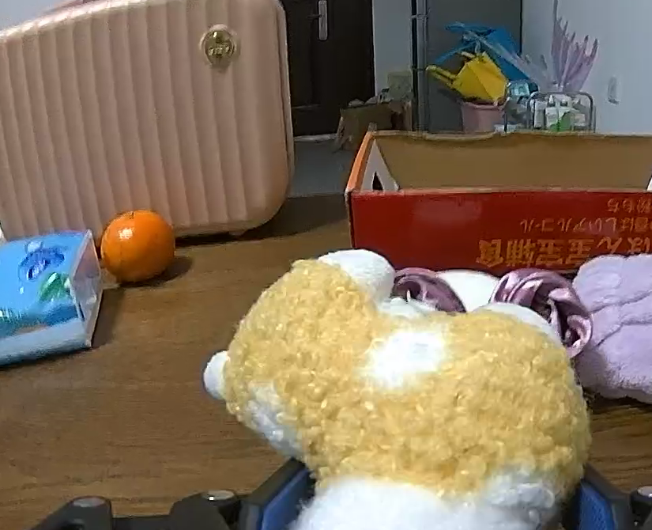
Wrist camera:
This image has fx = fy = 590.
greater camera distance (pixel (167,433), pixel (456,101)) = pixel (456,101)
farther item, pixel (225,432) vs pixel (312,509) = pixel (225,432)
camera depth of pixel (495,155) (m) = 0.607
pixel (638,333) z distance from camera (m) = 0.266
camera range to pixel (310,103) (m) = 4.830
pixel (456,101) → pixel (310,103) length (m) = 2.104
